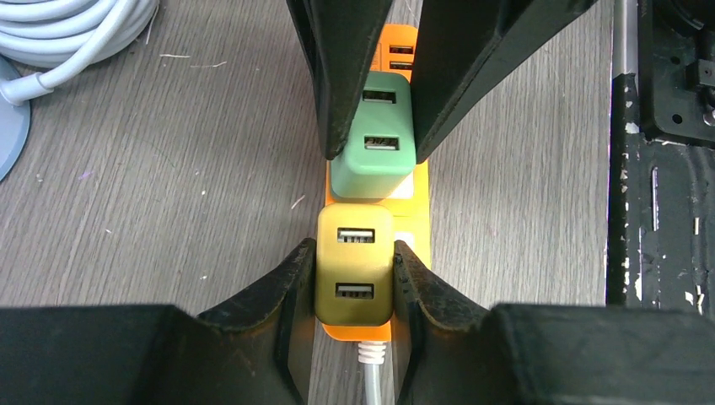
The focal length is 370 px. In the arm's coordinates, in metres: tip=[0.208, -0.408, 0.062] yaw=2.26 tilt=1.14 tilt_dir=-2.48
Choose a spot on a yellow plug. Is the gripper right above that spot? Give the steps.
Yellow plug: at (356, 234)
Spot straight below the gripper: (351, 248)
Offset right in the picture ~ 0.000 m
Offset up in the picture ~ 0.000 m
Picture right, in the arm's axes = (cos(yaw), sin(yaw)) = (cos(2.26), sin(2.26)) = (-0.636, 0.772)
Picture up, in the arm's axes = (-sin(yaw), cos(yaw)) = (-0.772, -0.636)
Move = offset right * picture right + offset up * picture up = 0.000 * (-0.636, 0.772) + 0.000 * (-0.772, -0.636) = (0.000, 0.000) m
Goal = tip + move = (0.208, -0.408) + (0.000, 0.000) = (0.208, -0.408) m
Length of the move = sqrt(0.000**2 + 0.000**2) = 0.000 m
Lined up (within 0.02 m)? 0.000 < 0.02, so yes
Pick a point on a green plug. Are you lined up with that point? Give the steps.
Green plug: at (376, 162)
Spot straight below the gripper: (351, 248)
Offset right in the picture ~ 0.007 m
Offset up in the picture ~ 0.024 m
Picture right, in the arm's axes = (cos(yaw), sin(yaw)) = (cos(2.26), sin(2.26)) = (-0.636, 0.772)
Picture up, in the arm's axes = (-sin(yaw), cos(yaw)) = (-0.772, -0.636)
Move = offset right * picture right + offset up * picture up = 0.007 * (-0.636, 0.772) + 0.024 * (-0.772, -0.636) = (-0.023, -0.010) m
Goal = tip + move = (0.208, -0.408) + (-0.023, -0.010) = (0.185, -0.418) m
Length of the move = sqrt((-0.023)**2 + (-0.010)**2) = 0.025 m
Lined up (within 0.02 m)? 0.025 >= 0.02, so no
